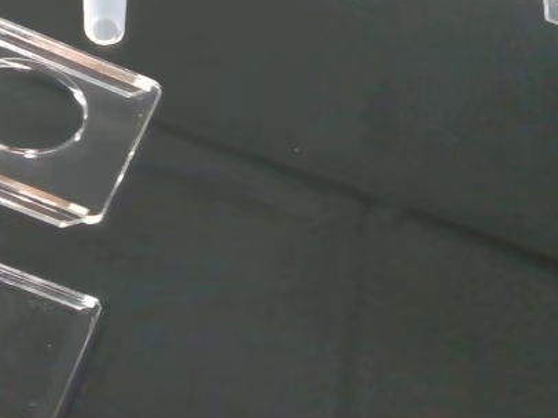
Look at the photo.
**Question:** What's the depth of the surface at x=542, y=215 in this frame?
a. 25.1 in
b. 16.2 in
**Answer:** a

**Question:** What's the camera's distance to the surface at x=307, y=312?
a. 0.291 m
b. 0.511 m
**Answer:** b

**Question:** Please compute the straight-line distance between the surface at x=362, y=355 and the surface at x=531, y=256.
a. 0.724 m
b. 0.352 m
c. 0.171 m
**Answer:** c

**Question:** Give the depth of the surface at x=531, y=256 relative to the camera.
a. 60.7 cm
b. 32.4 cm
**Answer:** a

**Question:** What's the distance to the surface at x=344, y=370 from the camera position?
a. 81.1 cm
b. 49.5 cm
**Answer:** b

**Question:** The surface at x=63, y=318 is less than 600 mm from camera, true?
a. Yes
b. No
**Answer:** a

